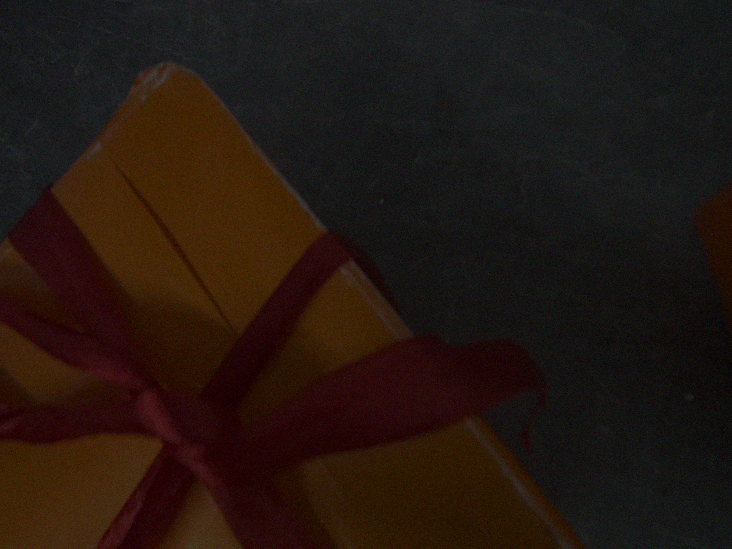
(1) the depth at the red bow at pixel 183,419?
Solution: 10.9 centimeters or so.
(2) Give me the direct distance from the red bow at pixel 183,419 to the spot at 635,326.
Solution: 18.0 centimeters or so.
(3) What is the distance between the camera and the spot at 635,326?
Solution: Depth: 21.8 centimeters.
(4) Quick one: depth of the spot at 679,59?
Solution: It's about 23.9 centimeters away.
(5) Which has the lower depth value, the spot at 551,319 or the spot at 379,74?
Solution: The spot at 551,319 sits closer.
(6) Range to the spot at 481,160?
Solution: Maybe 24.0 centimeters.
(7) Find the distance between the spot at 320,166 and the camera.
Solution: 24.9 centimeters.
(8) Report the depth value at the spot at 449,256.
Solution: 23.2 centimeters from the camera.
